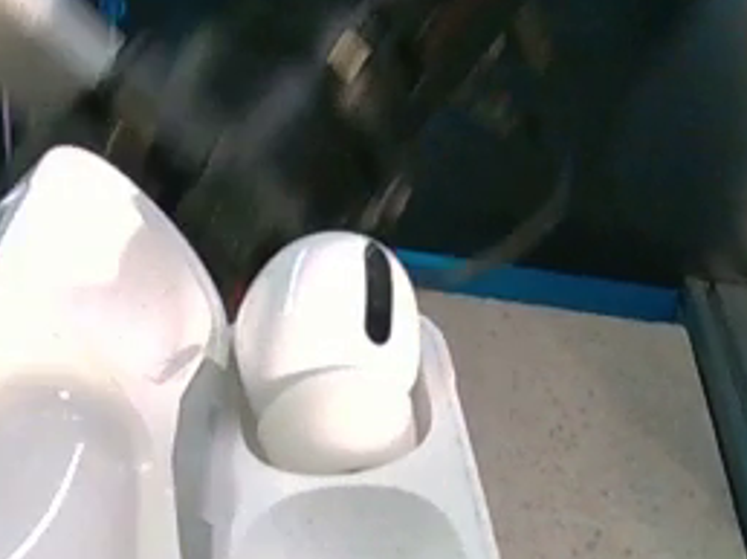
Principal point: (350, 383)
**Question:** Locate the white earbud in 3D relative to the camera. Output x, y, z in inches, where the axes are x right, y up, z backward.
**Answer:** (-0.1, 0.2, -3.2)

